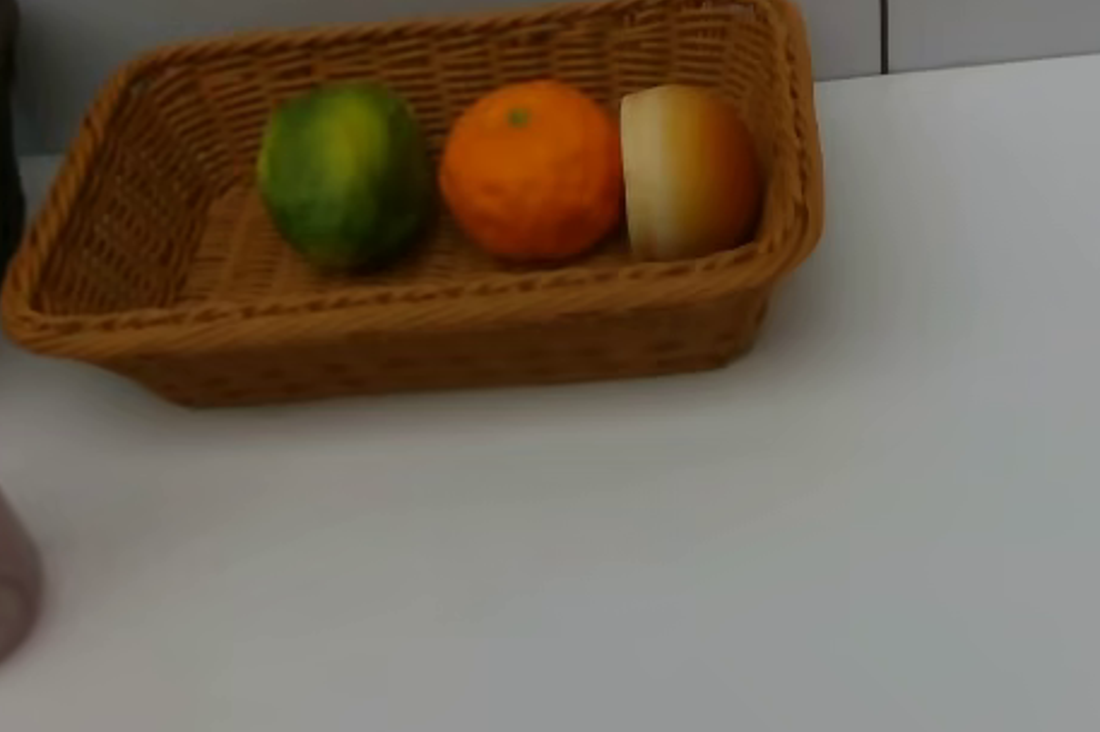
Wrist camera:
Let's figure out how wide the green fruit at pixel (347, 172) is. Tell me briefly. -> I'd estimate 5.9 cm.
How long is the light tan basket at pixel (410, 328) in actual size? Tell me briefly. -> close to 26.0 cm
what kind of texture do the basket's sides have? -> a woven wicker texture
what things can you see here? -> a basket, three round fruit-like items, a white surface, part of a pinkish object
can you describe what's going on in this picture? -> a brown basket sits on a white surface with a green, an orange and a cream-and-orange fruit-like item lined up inside it, and part of a pinkish object shows at the left edge.
